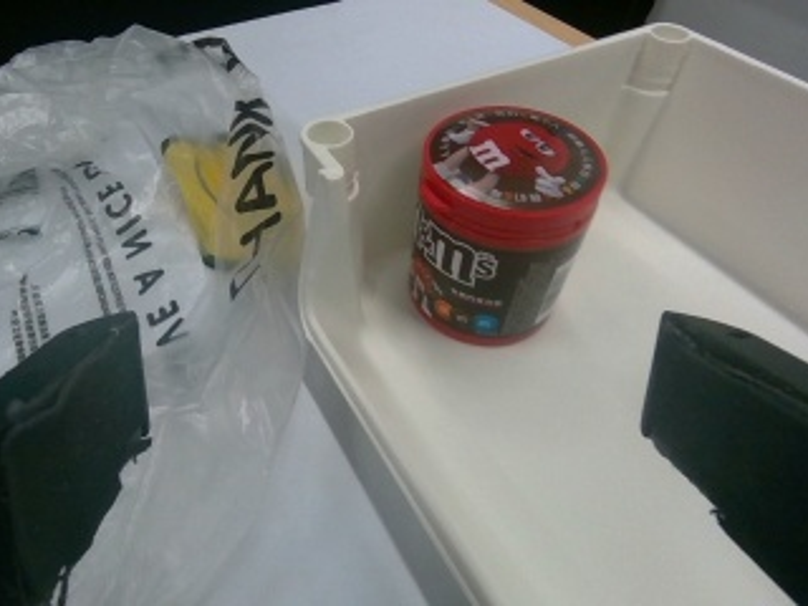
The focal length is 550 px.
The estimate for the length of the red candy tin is 9.1 cm.
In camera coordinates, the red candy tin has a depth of 18.5 cm.
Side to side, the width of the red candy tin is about 5.7 cm.
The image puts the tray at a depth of 18.4 cm.
